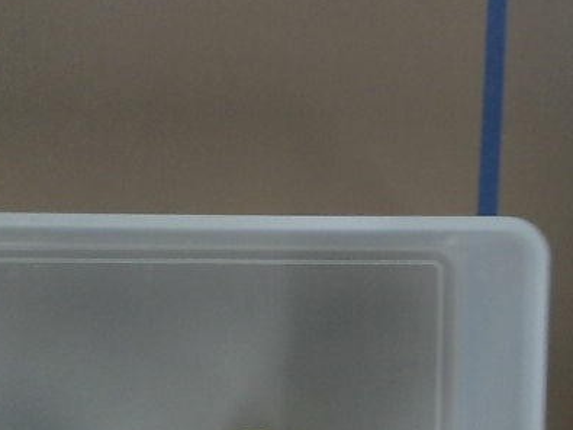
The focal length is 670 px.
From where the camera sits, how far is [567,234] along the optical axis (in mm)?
322

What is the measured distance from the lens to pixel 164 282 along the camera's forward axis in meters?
0.336

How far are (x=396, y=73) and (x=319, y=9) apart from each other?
0.051m

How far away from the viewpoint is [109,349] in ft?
1.100

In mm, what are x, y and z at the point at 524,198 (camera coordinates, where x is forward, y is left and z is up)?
(325, -118, 8)

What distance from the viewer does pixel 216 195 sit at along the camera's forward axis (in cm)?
33.8

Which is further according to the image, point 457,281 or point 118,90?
point 118,90

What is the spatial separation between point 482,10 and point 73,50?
0.208 meters

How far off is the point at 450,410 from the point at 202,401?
0.390 feet

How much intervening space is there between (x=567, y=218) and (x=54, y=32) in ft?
0.897

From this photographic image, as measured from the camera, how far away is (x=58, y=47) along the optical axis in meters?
0.350

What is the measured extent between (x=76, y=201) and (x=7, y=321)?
65 mm

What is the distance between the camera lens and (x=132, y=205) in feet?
1.117

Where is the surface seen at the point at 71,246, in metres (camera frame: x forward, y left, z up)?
(0.337, 0.102, -0.015)

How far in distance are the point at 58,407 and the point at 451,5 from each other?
0.276 m

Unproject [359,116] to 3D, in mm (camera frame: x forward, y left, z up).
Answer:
(336, -36, 49)

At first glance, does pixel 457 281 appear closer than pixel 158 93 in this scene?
Yes

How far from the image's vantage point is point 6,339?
33.9cm

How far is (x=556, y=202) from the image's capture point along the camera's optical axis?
32.4cm

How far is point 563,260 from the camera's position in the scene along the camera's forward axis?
0.321m
